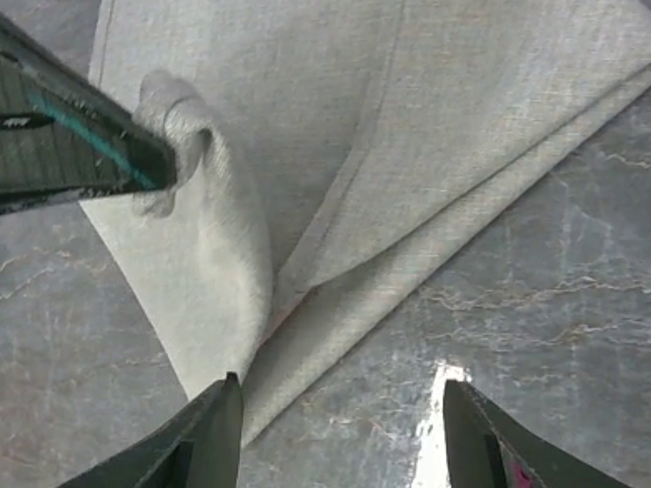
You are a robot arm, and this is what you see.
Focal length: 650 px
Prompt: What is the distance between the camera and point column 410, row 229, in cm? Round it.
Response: 28 cm or so.

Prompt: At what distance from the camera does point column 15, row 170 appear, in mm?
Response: Point column 15, row 170 sits about 184 mm away.

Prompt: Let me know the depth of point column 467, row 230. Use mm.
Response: That's 279 mm.

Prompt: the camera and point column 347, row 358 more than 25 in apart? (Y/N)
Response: N.

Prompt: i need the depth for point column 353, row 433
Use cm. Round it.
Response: The depth is 29 cm.

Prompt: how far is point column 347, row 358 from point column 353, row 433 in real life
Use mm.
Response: Somewhere around 35 mm.

